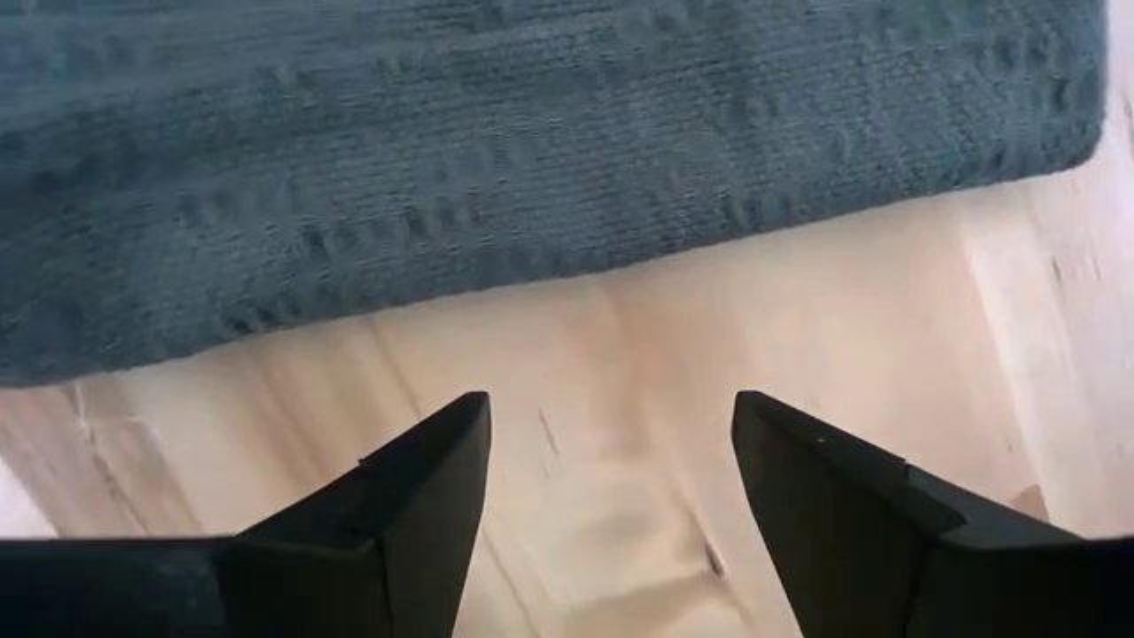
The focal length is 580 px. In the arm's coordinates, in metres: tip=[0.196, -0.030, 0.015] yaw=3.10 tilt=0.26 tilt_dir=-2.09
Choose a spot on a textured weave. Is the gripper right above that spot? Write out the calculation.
Textured weave: at (289, 162)
Where the gripper would land: (600, 388)
Error right in the image ≈ -0.062 m
Error up in the image ≈ 0.049 m
Image right, in the arm's axes = (cos(yaw), sin(yaw)) = (cos(3.10), sin(3.10)) = (-0.999, 0.042)
Image up, in the arm's axes = (-sin(yaw), cos(yaw)) = (-0.042, -0.999)
Move = error right * image right + error up * image up = -0.062 * (-0.999, 0.042) + 0.049 * (-0.042, -0.999) = (0.060, -0.052) m
Target = tip + move = (0.196, -0.030) + (0.060, -0.052) = (0.256, -0.082) m
Distance to move = sqrt(0.060^2 + (-0.052)^2) = 0.079 m
Lined up (within 0.02 m)? 0.079 >= 0.02, so no
